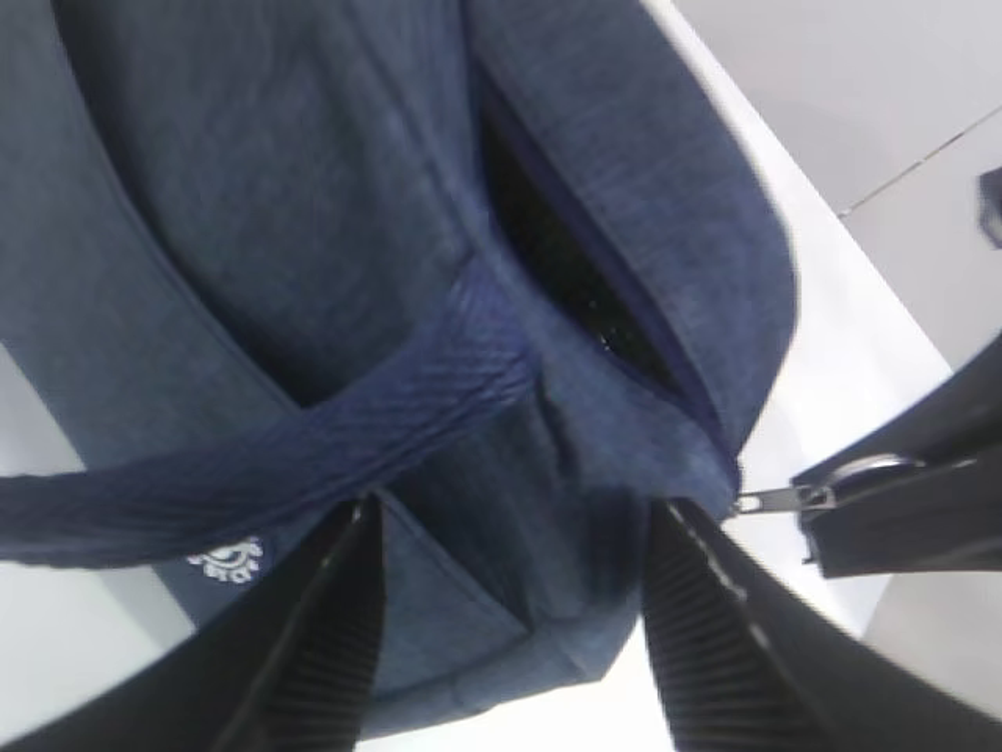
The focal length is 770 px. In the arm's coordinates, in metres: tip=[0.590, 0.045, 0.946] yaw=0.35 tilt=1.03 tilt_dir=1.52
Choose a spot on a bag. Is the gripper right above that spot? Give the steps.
Bag: pixel (472, 293)
Where the gripper would land: (197, 688)
Gap right in the image ≈ -0.016 m (as if seen from straight overhead; perspective puts the point's pixel right of the landing spot)
Gap up in the image ≈ 0.037 m
Image right, in the arm's axes = (cos(yaw), sin(yaw)) = (cos(0.35), sin(0.35)) = (0.939, 0.343)
Image up, in the arm's axes = (-sin(yaw), cos(yaw)) = (-0.343, 0.939)
Move = gap right × image right + gap up × image up = -0.016 × (0.939, 0.343) + 0.037 × (-0.343, 0.939) = (-0.028, 0.029) m
Goal = tip + move = (0.590, 0.045) + (-0.028, 0.029) = (0.562, 0.074) m
Distance to move = √((-0.028)² + 0.029²) = 0.040 m
Lined up (within 0.02 m)? 0.040 ≥ 0.02, so no
